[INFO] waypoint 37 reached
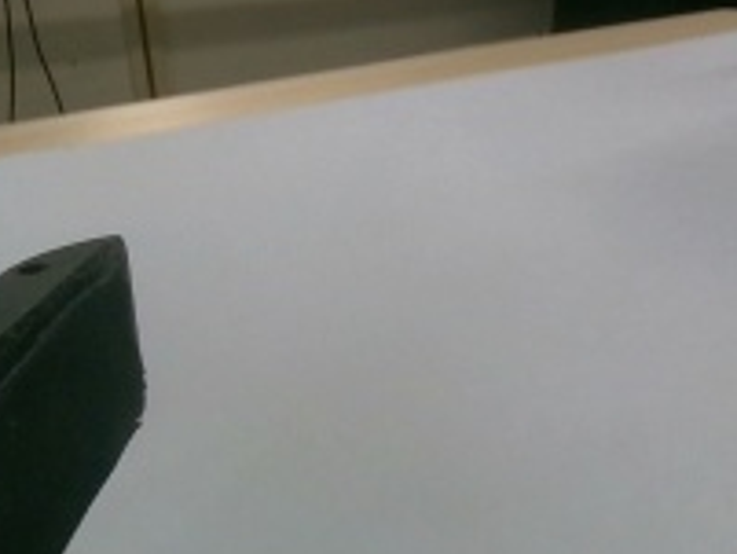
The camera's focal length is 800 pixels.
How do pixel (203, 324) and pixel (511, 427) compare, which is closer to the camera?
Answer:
pixel (511, 427)
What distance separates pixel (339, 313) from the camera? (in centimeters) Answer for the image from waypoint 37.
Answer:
28.8
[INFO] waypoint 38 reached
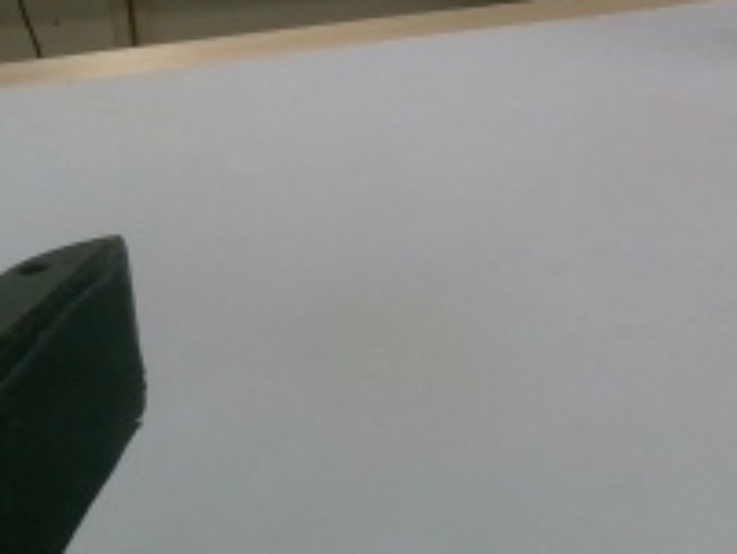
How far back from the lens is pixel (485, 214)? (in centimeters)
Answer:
31.0
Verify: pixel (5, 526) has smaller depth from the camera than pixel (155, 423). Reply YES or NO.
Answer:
YES
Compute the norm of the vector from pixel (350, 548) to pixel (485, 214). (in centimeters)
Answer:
15.7
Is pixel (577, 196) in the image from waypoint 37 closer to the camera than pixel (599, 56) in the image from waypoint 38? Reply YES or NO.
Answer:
YES
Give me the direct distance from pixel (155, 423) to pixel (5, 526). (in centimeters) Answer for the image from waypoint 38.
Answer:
15.2
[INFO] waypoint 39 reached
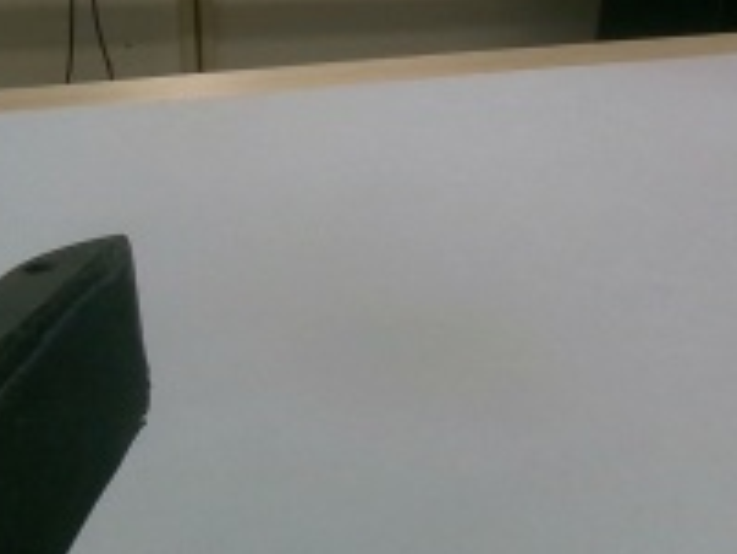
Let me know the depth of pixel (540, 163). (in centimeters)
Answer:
38.9
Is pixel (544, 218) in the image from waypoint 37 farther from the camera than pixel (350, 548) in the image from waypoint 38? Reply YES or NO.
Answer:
YES
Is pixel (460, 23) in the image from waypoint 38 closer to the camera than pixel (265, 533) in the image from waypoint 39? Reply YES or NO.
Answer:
NO
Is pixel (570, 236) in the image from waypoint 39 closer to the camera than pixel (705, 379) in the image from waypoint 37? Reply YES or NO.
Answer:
NO
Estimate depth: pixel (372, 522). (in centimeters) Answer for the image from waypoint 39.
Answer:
20.7
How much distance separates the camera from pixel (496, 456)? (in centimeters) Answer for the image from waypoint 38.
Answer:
21.2
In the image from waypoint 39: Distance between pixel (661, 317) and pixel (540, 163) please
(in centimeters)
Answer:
12.9
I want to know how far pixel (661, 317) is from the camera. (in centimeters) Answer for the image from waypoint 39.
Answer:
28.4
